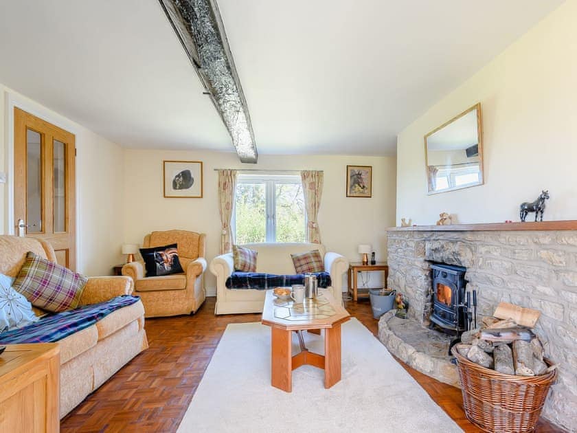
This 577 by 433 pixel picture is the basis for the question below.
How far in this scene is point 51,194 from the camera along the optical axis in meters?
2.90

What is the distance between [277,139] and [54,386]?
10.8 feet

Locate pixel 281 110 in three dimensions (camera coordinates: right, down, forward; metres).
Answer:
(-0.07, -1.11, 2.84)

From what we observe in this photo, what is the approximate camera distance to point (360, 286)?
4.66 metres

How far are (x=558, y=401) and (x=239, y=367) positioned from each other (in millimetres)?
1984

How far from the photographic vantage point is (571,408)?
55.6 inches

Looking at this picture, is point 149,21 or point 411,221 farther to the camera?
point 411,221

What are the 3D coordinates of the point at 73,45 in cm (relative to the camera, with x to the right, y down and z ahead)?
(-143, -113, 180)

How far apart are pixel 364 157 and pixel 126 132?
364 cm

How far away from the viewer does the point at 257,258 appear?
160 inches

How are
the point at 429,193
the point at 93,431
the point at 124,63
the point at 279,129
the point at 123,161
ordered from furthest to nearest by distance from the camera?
the point at 123,161 > the point at 279,129 > the point at 429,193 > the point at 124,63 > the point at 93,431

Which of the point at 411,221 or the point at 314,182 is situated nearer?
the point at 411,221

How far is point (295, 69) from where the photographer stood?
209 centimetres

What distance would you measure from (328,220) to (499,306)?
300 cm

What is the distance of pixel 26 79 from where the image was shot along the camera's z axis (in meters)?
2.23

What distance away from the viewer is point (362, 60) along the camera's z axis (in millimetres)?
1980

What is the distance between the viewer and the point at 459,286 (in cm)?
226

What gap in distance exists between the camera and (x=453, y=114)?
98.4 inches

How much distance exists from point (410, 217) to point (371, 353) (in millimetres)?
1694

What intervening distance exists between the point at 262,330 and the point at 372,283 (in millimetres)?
2490

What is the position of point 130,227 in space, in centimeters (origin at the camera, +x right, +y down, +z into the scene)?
(-253, 17, 433)

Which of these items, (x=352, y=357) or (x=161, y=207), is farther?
(x=161, y=207)

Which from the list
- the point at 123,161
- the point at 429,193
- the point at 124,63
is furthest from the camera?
the point at 123,161
